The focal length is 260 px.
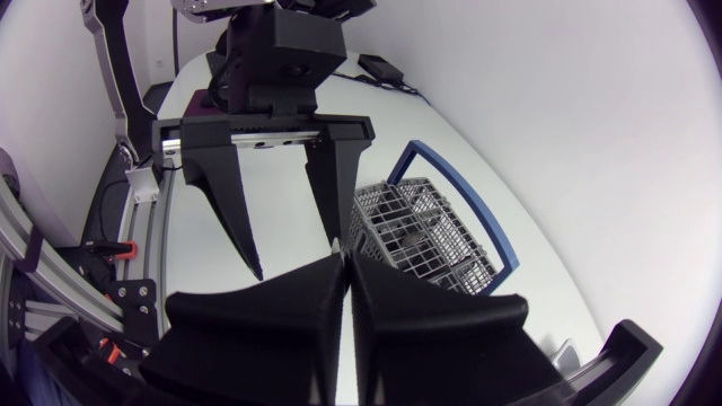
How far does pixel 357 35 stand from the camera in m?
1.461

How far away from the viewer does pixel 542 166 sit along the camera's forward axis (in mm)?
581

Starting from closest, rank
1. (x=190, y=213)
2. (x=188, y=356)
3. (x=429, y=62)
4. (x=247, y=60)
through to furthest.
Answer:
(x=188, y=356) → (x=247, y=60) → (x=190, y=213) → (x=429, y=62)

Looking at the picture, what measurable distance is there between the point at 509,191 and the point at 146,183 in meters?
0.909

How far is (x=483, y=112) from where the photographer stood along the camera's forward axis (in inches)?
29.58

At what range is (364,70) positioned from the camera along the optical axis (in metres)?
1.113

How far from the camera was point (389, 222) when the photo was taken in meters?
0.339

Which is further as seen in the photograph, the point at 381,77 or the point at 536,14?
the point at 381,77

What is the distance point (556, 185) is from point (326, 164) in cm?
69.3

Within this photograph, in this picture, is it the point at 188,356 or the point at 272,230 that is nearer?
the point at 188,356

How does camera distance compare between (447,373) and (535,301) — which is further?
(535,301)

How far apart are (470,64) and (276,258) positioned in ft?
2.792

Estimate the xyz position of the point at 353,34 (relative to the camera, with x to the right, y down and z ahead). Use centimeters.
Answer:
(2.0, -104.2, 149.3)

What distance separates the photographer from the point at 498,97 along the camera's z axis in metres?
0.684

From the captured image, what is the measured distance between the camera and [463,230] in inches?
14.16

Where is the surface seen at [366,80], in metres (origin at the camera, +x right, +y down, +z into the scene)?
(0.064, -0.452, 0.993)

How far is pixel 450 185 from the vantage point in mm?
626

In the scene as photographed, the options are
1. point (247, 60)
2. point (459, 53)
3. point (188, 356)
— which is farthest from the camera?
point (459, 53)

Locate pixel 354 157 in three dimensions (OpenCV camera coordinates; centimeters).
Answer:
(0.3, -2.2, 17.2)

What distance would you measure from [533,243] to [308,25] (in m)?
0.701

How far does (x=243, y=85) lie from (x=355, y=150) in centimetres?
8.6

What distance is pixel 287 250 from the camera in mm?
406

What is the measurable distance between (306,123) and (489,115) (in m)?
0.776
